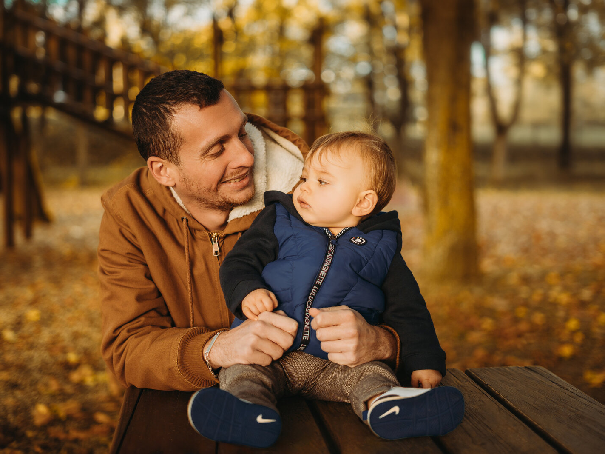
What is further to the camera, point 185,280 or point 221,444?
point 185,280

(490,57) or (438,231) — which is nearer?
(438,231)

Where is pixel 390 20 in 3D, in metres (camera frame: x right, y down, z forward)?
(3.01, -7.04, 17.62)

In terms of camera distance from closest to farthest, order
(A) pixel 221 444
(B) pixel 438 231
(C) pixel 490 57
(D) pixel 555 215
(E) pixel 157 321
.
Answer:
(A) pixel 221 444, (E) pixel 157 321, (B) pixel 438 231, (D) pixel 555 215, (C) pixel 490 57

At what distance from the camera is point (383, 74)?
2340 centimetres

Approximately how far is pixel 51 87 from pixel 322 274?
911cm

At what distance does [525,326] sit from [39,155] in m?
21.1

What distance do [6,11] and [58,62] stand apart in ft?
3.47

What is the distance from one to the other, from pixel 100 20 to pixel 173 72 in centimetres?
2242

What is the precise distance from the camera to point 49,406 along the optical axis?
4.11 m

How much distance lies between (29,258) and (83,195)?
8110mm

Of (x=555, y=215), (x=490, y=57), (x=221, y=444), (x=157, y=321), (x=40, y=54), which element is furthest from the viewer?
(x=490, y=57)

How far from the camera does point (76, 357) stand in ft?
16.7

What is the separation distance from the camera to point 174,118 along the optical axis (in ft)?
7.49

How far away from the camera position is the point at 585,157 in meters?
27.8

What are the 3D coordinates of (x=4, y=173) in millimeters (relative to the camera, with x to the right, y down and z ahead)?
(-5128, -921, 9039)

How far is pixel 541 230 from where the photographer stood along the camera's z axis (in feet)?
35.2

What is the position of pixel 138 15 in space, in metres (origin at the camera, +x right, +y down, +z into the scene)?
(-6.97, -8.96, 22.20)

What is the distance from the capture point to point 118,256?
7.32 ft

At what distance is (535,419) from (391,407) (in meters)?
0.52

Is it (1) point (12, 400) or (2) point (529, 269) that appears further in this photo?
(2) point (529, 269)

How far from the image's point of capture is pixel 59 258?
8516mm

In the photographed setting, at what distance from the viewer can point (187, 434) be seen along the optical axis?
5.24 feet
